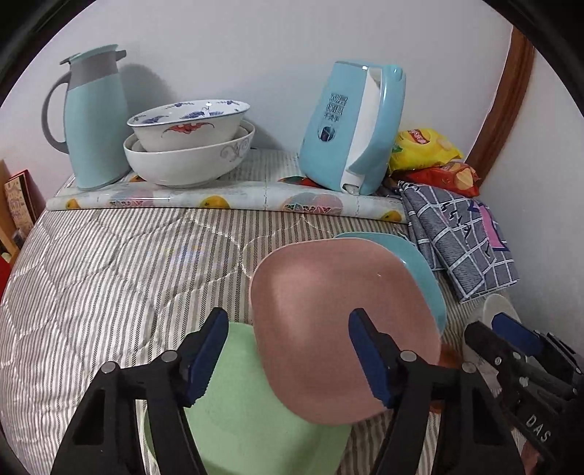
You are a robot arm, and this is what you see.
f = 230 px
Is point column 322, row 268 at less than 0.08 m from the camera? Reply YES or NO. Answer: NO
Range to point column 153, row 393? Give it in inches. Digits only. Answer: 2.1
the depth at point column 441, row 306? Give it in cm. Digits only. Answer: 20.5
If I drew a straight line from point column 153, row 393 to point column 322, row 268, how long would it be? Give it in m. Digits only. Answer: 0.157
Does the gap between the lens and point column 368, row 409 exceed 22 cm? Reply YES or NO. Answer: NO
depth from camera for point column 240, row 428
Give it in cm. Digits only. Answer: 13.1
